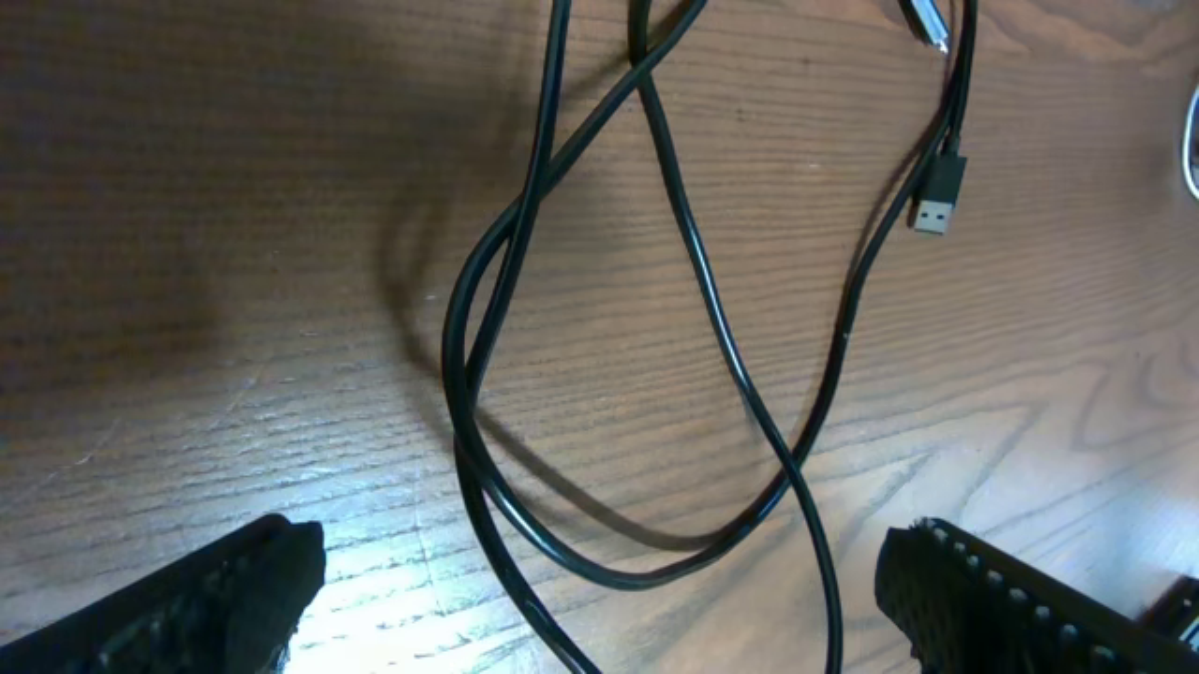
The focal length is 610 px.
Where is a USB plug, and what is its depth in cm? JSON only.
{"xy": [939, 190], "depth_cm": 24.9}
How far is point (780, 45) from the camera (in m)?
0.205
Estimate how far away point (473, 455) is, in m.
0.154
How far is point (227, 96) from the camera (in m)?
0.122
